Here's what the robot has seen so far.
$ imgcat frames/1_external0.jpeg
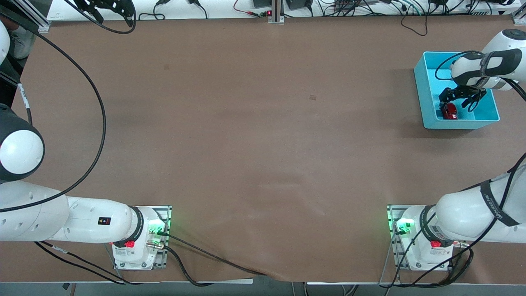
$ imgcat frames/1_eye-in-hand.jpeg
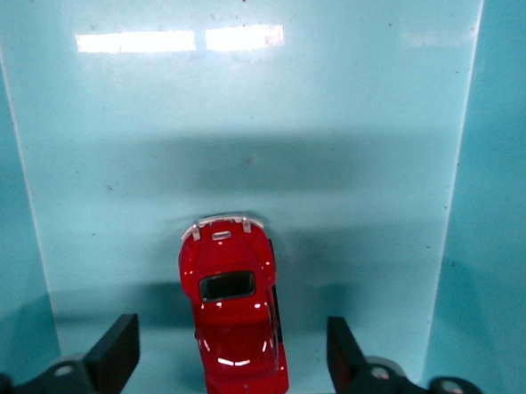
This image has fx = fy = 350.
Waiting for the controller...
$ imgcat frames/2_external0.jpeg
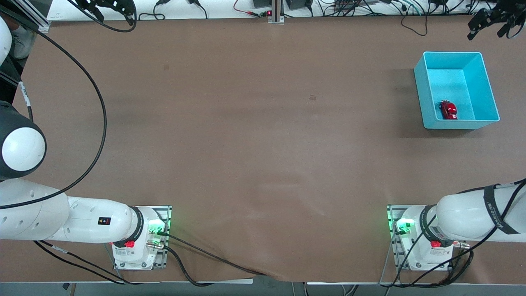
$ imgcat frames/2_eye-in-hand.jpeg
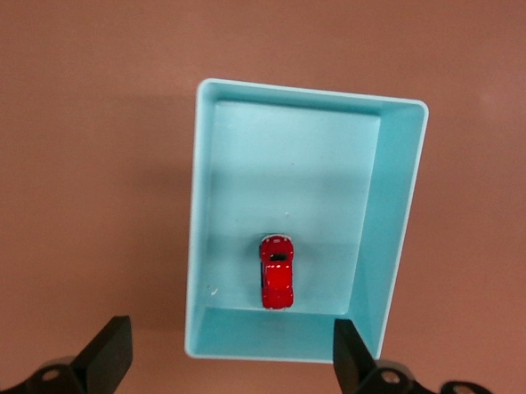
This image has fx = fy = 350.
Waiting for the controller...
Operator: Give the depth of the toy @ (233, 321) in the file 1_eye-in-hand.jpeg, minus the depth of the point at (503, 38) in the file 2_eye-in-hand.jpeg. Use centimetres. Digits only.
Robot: -29.5
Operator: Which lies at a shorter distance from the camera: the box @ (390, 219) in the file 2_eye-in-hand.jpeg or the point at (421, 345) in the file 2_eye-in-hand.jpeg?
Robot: box @ (390, 219) in the file 2_eye-in-hand.jpeg
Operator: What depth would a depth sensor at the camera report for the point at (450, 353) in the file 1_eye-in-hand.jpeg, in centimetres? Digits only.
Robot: 18.8
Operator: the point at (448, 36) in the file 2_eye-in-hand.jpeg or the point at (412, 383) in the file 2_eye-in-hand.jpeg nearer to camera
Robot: point at (412, 383) in the file 2_eye-in-hand.jpeg
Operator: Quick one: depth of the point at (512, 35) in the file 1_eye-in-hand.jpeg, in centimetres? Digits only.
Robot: 14.6
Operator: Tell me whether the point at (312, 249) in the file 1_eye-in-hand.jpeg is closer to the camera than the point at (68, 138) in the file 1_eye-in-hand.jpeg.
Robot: no
